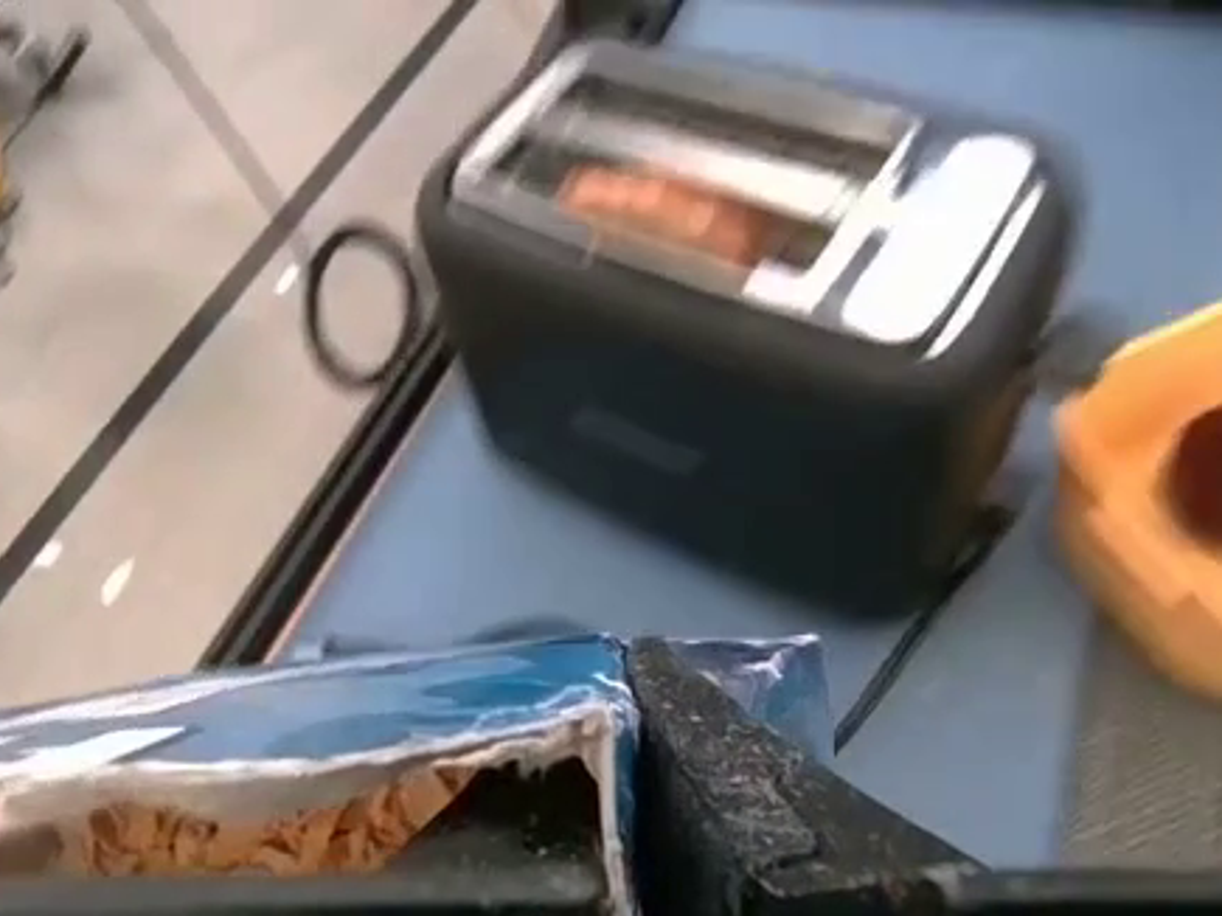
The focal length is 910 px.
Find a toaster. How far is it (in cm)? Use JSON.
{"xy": [745, 248], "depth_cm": 30.9}
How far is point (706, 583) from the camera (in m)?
0.44
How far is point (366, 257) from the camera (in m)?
1.85
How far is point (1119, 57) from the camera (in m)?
0.58
